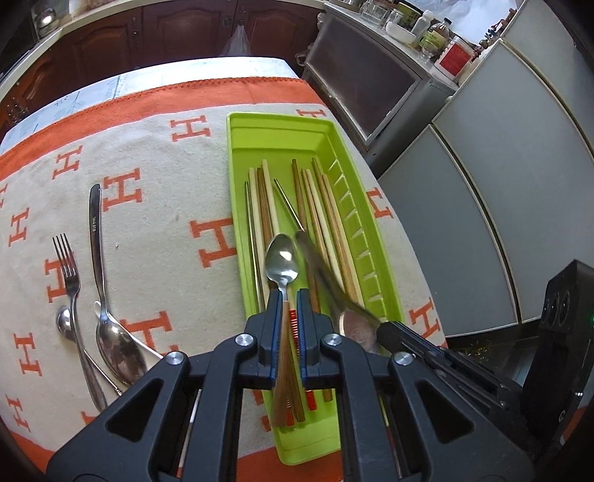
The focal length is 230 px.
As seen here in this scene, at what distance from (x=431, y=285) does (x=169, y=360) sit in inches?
26.25

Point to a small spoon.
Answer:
[64, 324]

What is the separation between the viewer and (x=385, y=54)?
0.485 m

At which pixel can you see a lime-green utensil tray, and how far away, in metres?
(282, 134), 0.234 metres

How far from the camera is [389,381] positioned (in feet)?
0.200

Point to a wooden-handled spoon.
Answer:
(281, 258)

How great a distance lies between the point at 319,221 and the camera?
222 mm

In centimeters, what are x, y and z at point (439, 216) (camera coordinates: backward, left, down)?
(-50.4, -38.7, -4.2)

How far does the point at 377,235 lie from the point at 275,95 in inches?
10.30

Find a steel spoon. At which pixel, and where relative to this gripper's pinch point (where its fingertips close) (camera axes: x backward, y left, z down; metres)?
(102, 282), offset (-0.014, 0.163, 0.008)

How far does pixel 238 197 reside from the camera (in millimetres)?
210

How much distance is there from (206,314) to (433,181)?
1.933 ft

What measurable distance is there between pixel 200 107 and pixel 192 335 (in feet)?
0.883

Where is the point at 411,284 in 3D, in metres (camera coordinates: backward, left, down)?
(-0.228, -0.136, 0.058)

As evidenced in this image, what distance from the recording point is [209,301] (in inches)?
6.68

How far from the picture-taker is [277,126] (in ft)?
0.739

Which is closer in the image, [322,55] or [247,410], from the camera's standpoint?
[247,410]

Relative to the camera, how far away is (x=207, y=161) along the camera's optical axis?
0.729ft

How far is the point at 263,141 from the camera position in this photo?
0.236 metres

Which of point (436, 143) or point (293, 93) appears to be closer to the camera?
point (293, 93)

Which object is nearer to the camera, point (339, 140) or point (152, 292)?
point (152, 292)

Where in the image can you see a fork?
[69,274]
